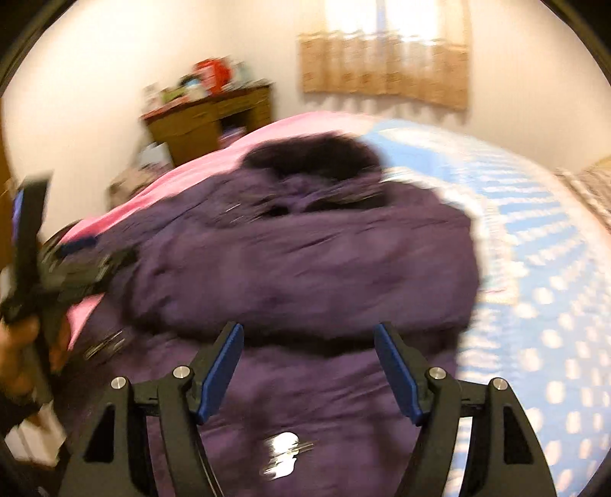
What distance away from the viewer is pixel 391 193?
0.996ft

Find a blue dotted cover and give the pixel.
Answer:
(535, 306)

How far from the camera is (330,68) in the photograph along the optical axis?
4.719 ft

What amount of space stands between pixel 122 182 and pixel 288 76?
1660mm

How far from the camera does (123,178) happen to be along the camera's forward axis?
1.188 meters

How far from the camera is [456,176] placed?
0.444 meters

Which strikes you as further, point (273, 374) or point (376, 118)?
point (376, 118)

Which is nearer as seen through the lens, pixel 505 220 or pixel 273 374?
pixel 273 374

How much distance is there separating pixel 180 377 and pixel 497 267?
341 mm

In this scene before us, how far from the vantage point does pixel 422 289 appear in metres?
0.176

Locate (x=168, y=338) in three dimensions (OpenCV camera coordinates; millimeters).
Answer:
(-129, 70, 181)

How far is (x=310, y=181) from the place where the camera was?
38.6 cm

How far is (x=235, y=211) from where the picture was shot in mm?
329

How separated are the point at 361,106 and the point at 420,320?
6.643 feet

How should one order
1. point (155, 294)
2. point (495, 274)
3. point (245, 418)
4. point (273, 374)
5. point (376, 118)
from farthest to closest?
point (376, 118) → point (495, 274) → point (155, 294) → point (273, 374) → point (245, 418)

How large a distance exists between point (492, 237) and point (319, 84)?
1967 millimetres

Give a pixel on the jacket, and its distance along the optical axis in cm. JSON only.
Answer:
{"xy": [298, 275], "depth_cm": 18.9}

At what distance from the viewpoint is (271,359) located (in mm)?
172

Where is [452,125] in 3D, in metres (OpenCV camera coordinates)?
(1.137, -1.078, 1.380)
